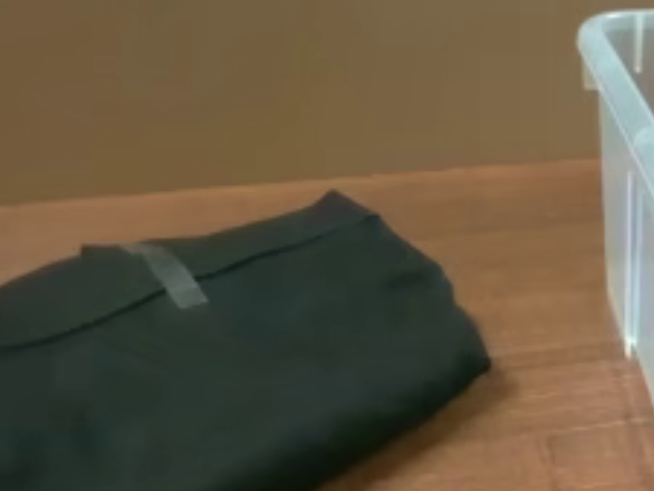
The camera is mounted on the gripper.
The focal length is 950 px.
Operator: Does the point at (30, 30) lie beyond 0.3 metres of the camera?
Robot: yes
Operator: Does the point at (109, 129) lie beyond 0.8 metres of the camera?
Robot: no
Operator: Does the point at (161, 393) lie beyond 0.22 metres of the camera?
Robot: yes
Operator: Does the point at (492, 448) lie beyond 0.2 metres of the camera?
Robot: yes
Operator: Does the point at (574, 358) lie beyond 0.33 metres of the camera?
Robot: yes
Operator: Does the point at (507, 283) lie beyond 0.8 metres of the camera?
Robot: no
